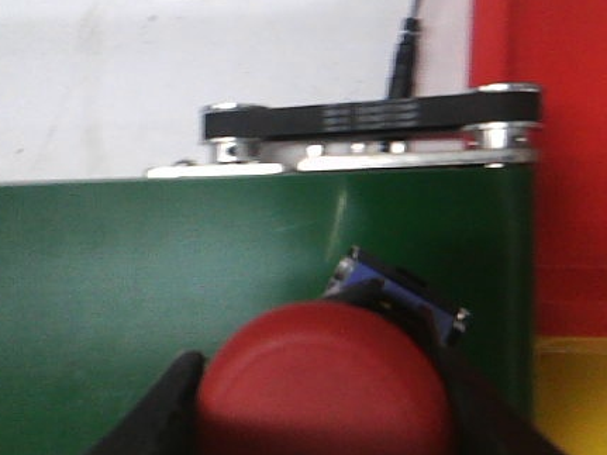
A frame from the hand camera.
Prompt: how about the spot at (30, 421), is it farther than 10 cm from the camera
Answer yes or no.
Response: yes

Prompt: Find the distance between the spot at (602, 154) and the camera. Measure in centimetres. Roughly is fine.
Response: 29 cm

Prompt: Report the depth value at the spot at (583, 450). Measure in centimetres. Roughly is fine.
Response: 29 cm

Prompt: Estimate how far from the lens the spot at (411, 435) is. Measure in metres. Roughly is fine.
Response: 0.09 m

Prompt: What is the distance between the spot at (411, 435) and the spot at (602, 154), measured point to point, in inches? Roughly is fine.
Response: 9 in

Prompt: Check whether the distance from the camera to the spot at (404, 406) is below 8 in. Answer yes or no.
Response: yes

